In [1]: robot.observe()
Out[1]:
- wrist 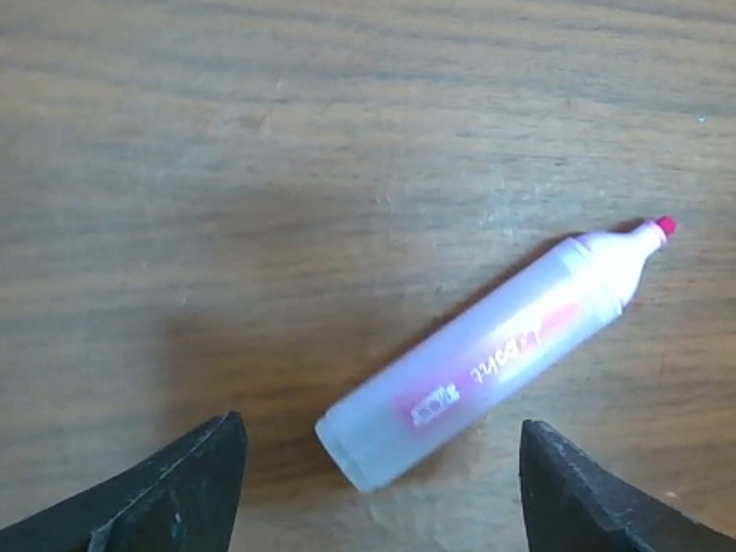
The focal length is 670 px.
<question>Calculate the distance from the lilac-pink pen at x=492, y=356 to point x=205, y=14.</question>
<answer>10.3 cm</answer>
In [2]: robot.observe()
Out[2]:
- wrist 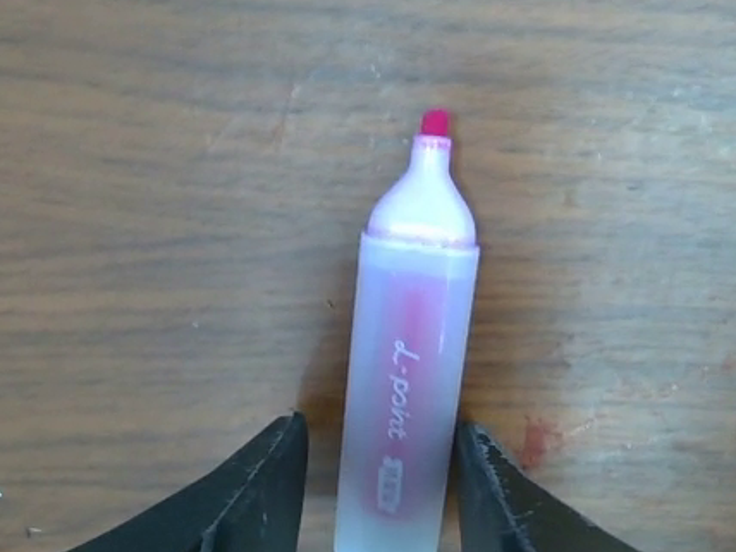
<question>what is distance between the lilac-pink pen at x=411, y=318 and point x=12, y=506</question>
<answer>12.0 cm</answer>
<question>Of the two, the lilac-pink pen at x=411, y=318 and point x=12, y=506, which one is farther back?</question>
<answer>point x=12, y=506</answer>
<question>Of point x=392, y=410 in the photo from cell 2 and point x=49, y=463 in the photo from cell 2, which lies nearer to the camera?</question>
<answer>point x=392, y=410 in the photo from cell 2</answer>
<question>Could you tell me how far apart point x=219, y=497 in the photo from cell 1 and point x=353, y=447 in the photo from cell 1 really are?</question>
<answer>3.7 cm</answer>
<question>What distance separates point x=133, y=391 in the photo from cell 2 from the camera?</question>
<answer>16.1 cm</answer>
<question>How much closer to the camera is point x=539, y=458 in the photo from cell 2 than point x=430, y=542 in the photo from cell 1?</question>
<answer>2.8 cm</answer>
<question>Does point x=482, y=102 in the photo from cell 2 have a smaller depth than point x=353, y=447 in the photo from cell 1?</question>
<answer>yes</answer>
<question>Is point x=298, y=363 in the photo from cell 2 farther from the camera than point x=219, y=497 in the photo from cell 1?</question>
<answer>yes</answer>
